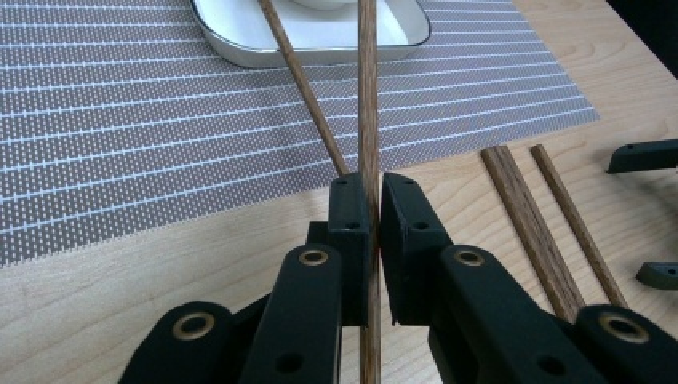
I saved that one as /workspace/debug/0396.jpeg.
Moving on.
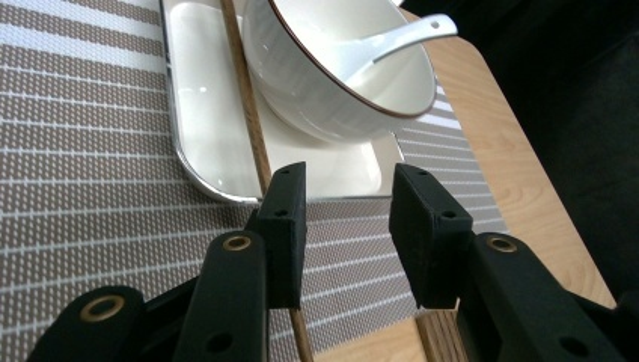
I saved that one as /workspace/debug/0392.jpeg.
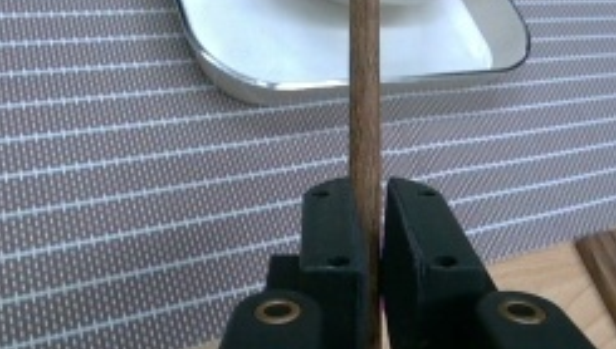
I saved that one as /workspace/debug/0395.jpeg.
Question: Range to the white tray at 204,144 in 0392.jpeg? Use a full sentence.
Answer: The white tray at 204,144 in 0392.jpeg sits 0.165 m from the camera.

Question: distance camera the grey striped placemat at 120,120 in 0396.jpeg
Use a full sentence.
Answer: Measured from the camera, the grey striped placemat at 120,120 in 0396.jpeg is 0.155 m away.

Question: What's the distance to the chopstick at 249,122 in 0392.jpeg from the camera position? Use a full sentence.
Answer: The distance between the lens and the chopstick at 249,122 in 0392.jpeg is 0.160 m.

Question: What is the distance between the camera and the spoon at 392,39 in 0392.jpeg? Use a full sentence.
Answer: The scene depth at the spoon at 392,39 in 0392.jpeg is 0.201 m.

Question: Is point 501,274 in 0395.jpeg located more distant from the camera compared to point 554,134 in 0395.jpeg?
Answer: No

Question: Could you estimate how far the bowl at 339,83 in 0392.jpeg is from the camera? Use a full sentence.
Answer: Looking through the camera, the bowl at 339,83 in 0392.jpeg is about 0.138 m away.

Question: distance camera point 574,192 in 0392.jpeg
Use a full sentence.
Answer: Measured from the camera, point 574,192 in 0392.jpeg is 1.016 m away.

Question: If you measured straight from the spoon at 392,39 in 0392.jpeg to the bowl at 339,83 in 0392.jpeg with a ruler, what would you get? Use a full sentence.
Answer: The segment joining the spoon at 392,39 in 0392.jpeg and the bowl at 339,83 in 0392.jpeg has a length of 0.086 m.

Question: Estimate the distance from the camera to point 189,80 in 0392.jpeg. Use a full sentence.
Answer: Along the camera's viewing axis, point 189,80 in 0392.jpeg is 0.176 m out.

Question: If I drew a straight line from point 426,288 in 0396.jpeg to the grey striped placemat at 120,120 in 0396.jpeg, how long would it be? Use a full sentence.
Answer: As the crow flies, point 426,288 in 0396.jpeg to the grey striped placemat at 120,120 in 0396.jpeg is 0.150 m.

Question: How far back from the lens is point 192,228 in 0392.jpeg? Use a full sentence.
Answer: The distance between the lens and point 192,228 in 0392.jpeg is 0.145 m.

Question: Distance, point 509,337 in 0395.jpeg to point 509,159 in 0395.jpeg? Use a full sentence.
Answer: The direct distance between point 509,337 in 0395.jpeg and point 509,159 in 0395.jpeg works out to 0.170 m.

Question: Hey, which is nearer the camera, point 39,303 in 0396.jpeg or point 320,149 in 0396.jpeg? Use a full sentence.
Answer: Of point 39,303 in 0396.jpeg and point 320,149 in 0396.jpeg, the one in front from the camera's view is point 39,303 in 0396.jpeg.

